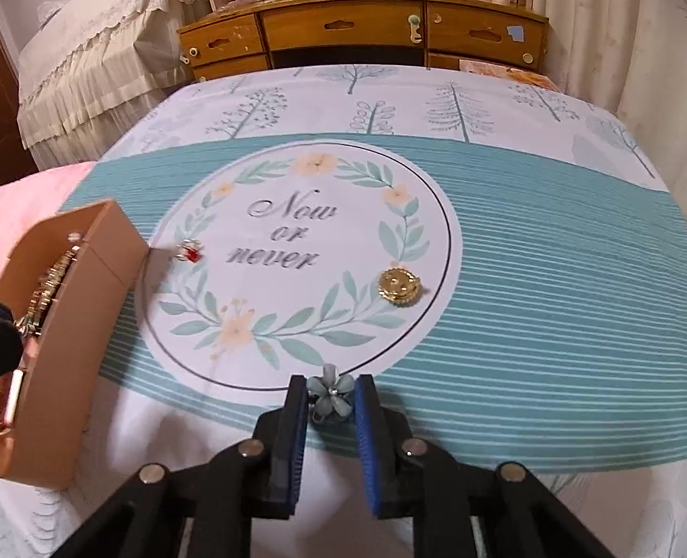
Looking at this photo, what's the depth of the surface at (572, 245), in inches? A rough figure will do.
That's 6 inches.
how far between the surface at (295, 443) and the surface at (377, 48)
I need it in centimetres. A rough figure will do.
About 102 centimetres.
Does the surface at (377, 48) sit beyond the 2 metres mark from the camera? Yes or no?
No
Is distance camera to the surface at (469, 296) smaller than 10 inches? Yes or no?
Yes
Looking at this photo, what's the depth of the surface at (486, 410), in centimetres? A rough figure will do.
The depth is 12 centimetres.
